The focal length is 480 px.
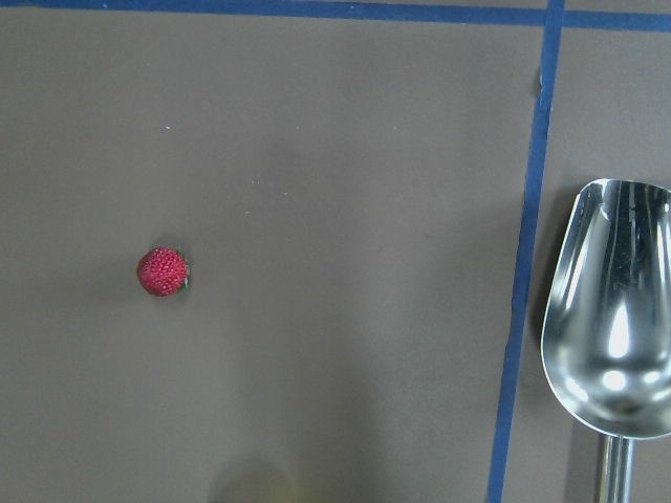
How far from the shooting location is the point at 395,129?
307 millimetres

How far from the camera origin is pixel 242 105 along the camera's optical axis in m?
0.32

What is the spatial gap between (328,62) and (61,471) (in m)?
0.35

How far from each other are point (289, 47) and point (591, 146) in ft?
0.65

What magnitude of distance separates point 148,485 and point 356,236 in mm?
239

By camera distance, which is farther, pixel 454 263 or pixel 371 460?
pixel 371 460

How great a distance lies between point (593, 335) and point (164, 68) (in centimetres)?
31.9

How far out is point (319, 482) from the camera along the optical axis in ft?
1.11

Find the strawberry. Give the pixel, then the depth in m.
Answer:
(163, 272), 0.312 m

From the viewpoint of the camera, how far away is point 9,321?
351 mm

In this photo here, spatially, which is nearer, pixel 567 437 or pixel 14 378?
pixel 567 437

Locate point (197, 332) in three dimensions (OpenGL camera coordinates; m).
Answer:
(-0.097, -0.058, -0.337)

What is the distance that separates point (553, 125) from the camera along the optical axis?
11.67 inches

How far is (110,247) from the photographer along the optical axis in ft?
1.10

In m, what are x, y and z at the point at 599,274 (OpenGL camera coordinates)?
(0.157, -0.014, -0.290)

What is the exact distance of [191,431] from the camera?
0.35 m

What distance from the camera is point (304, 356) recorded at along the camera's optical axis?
33.1 centimetres

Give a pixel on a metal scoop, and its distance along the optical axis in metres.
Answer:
(619, 314), 0.288 metres

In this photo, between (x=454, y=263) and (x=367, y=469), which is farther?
(x=367, y=469)
